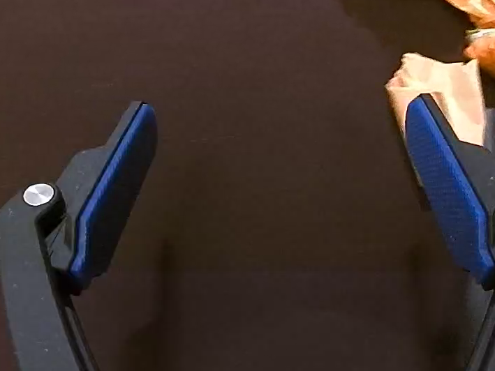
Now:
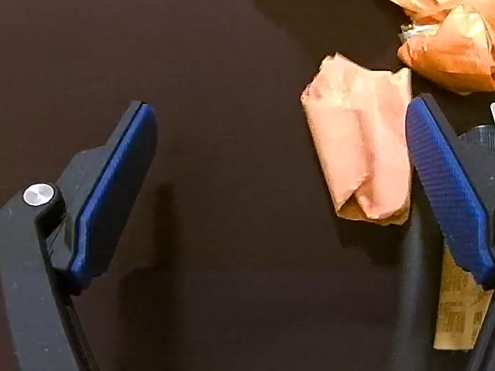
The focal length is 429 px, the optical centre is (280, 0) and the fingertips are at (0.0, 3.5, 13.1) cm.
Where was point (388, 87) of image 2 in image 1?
[461, 76]
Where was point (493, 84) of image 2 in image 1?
out of view
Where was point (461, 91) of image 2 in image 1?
out of view
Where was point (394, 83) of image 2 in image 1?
[465, 72]
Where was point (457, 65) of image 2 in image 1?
out of view
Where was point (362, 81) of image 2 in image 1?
[438, 72]
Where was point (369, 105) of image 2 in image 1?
[445, 91]
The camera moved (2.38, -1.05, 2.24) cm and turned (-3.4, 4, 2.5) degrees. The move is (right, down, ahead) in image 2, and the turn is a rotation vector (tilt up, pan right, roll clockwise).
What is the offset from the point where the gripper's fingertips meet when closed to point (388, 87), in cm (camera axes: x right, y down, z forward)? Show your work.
Match in image 1: (461, 76)
Lens distortion: noticeable, but triangulation still works here
Without the rotation = (461, 76) rotated by (3.4, -4, -2.5) degrees = (428, 41)
Shift in y = 41 − 87 = -46 px
Pixels from centre = 41 − 0 = 41 px
Depth = (focal length × move down − pixels from centre × move ahead) ÷ shift = (429 × (-1.05) − 41 × 2.24) ÷ (-46) = (-450.45 − 91.84) ÷ (-46) = -542.29 ÷ (-46) = 11.8 cm
Right of the camera ≈ 3.1 cm
Down from the camera ≈ 2.5 cm
From the fingertips = (right, down, depth) − fingertips = (3.1, 2.5, 11.8) − (0.0, 3.5, 13.1) = (3.1, -1.0, -1.3) cm
Would the fingertips close on that exact spot? maybe
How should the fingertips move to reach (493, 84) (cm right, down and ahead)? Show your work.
Match in image 1: out of view, so can't triangulate
Depth by eye ≈ 12.0 cm
Right of the camera ≈ 6.7 cm
Down from the camera ≈ 2.6 cm
From the fingertips = (right, down, depth) − fingertips = (6.7, 2.6, 12.0) − (0.0, 3.5, 13.1) = (6.7, -0.9, -1.1) cm
Would the fingertips close on that exact spot? no
